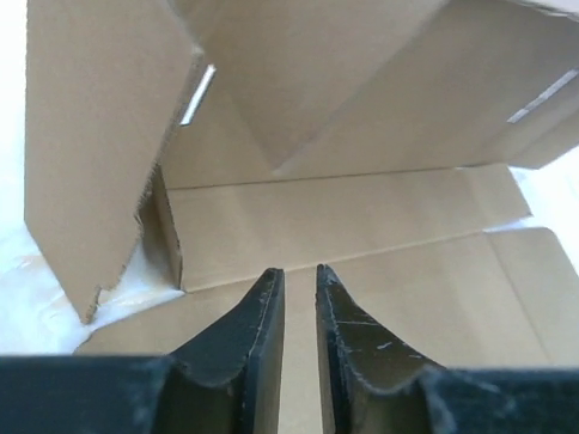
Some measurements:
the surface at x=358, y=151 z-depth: 29.8 centimetres.
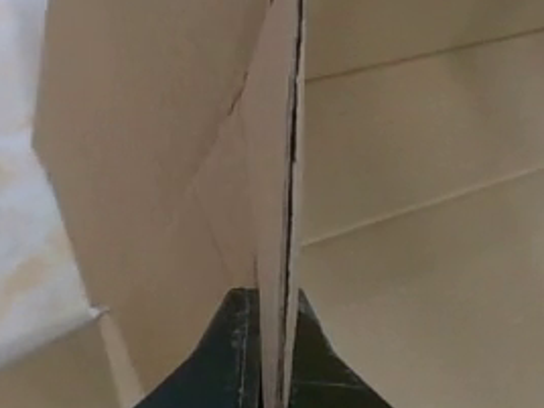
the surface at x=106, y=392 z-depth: 24.7 centimetres.
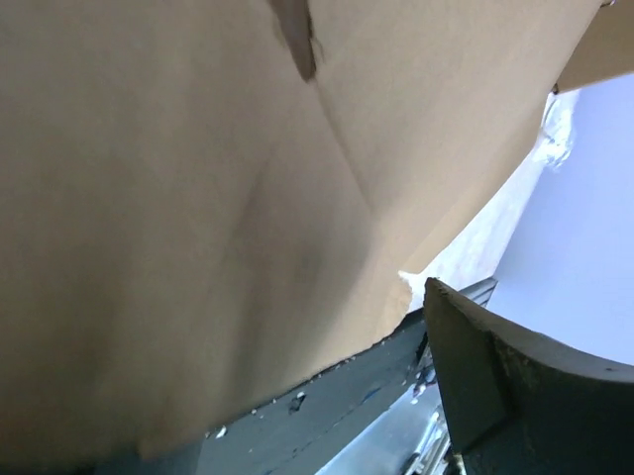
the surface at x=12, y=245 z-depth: 8.3 centimetres.
